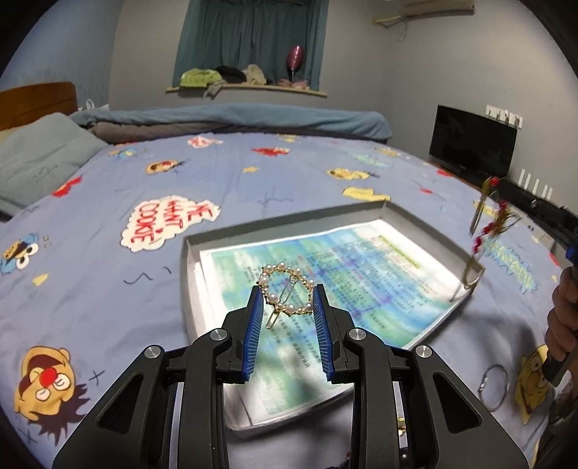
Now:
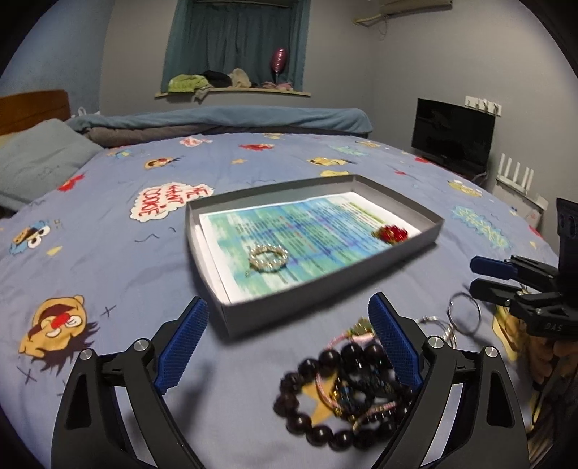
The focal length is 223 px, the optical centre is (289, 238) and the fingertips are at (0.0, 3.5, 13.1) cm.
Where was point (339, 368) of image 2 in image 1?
out of view
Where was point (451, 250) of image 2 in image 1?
[485, 301]
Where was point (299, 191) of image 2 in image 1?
[322, 221]
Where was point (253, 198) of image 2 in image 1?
[265, 232]
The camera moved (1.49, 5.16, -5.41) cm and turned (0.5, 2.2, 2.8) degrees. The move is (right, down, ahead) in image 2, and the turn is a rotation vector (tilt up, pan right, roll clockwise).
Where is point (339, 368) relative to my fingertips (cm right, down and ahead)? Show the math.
In image 1: out of view, so can't triangulate
Estimated depth ≈ 12.3 cm
Right of the camera ≈ 3.2 cm
Down from the camera ≈ 8.3 cm
Offset = (right, down, depth) - fingertips = (3.2, 8.3, 12.3) - (0.0, 3.5, 13.1) = (3.2, 4.8, -0.8) cm
Between the fingers? no
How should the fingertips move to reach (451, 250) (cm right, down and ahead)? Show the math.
In image 1: (485, 301)
Lens distortion: too large to triangulate
Estimated depth ≈ 24.8 cm
Right of the camera ≈ 22.5 cm
Down from the camera ≈ 1.6 cm
Offset = (right, down, depth) - fingertips = (22.5, 1.6, 24.8) - (0.0, 3.5, 13.1) = (22.5, -1.9, 11.7) cm
Between the fingers? no
